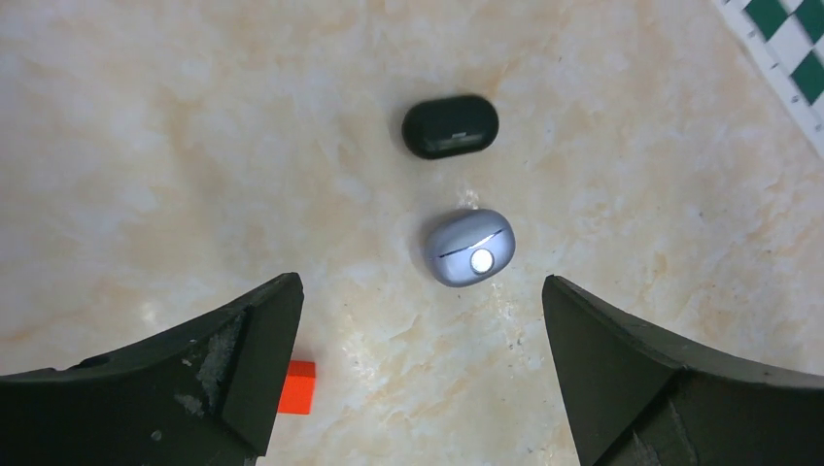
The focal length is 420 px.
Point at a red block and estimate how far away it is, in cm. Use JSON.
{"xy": [303, 386], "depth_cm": 26.1}
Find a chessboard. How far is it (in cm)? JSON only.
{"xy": [792, 39], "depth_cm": 36.1}
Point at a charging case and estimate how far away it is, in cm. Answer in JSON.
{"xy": [450, 126], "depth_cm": 27.4}
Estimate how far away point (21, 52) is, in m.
0.238
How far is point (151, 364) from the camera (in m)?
0.070
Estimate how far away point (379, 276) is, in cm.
29.2
